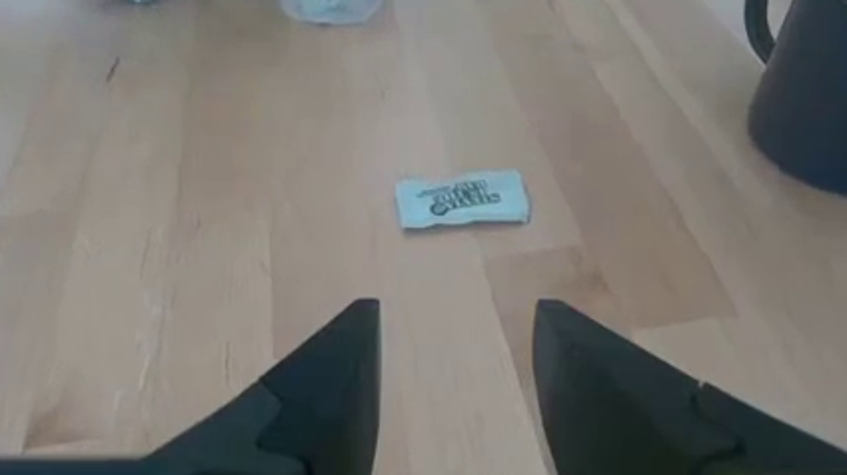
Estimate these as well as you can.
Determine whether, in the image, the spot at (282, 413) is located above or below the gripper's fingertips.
below
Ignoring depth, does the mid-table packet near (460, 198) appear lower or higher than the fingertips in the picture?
higher
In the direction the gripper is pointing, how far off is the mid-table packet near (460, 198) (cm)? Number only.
20.3
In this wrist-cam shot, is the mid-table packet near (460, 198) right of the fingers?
yes
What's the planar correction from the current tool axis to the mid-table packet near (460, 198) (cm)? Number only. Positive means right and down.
(2.0, 3.5)
